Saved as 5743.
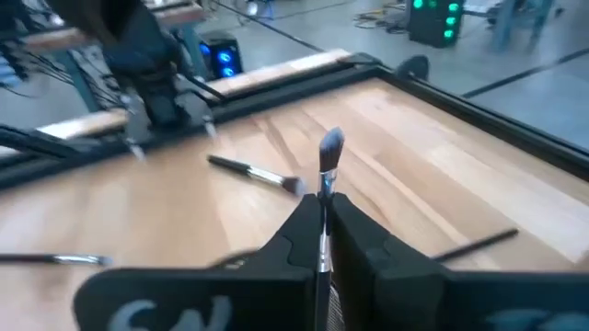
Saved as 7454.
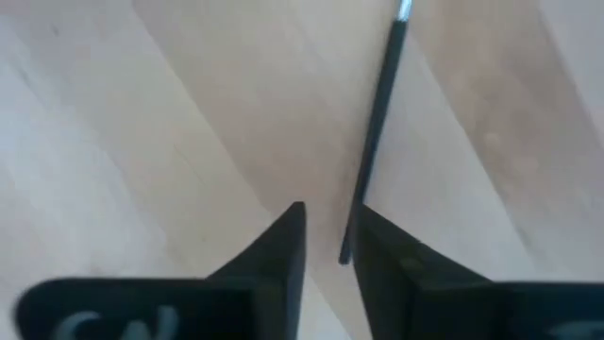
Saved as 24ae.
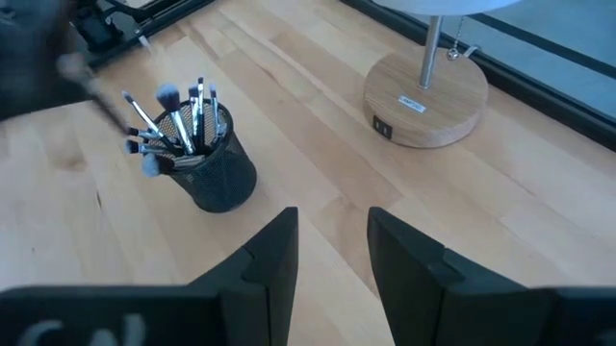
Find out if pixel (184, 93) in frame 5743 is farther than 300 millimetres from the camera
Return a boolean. True
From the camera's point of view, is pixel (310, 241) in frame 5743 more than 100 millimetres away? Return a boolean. False
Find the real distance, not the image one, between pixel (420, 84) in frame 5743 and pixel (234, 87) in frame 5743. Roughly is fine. Looks like 336 millimetres.
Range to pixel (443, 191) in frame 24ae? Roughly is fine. Roughly 337 millimetres.
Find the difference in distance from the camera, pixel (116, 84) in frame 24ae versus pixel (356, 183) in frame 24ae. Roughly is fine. Around 164 millimetres, I think.
